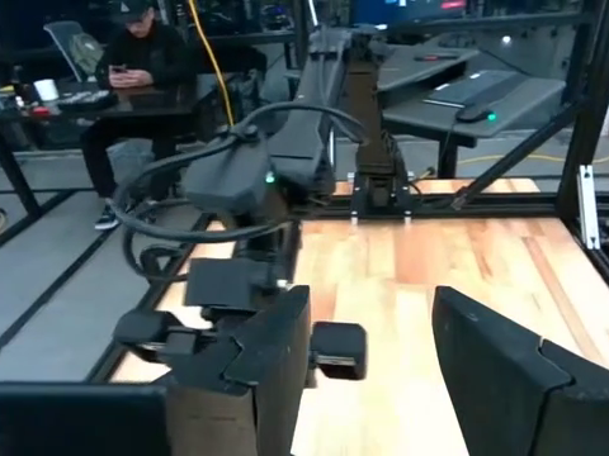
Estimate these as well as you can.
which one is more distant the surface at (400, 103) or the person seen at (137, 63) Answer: The person seen at (137, 63).
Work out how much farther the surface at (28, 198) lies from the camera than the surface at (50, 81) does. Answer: 1.6 ft.
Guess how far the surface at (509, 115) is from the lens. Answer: 3.5 ft.
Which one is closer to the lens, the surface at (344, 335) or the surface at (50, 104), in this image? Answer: The surface at (344, 335).
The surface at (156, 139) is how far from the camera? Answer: 8.1 ft.
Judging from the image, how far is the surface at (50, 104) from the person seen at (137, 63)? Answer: 1.8 ft.
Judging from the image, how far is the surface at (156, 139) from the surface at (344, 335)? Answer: 8.0 ft.
